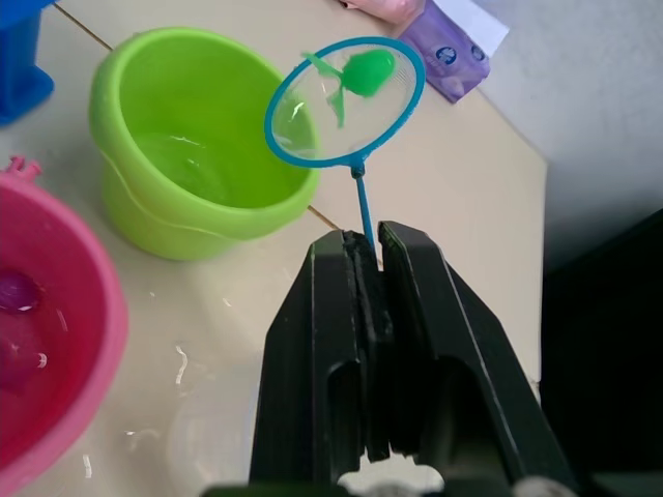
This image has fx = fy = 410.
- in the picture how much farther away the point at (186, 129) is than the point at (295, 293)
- 186 mm
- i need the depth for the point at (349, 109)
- 176 mm
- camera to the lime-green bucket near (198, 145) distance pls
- 265 mm
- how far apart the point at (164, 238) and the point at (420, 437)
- 181 mm
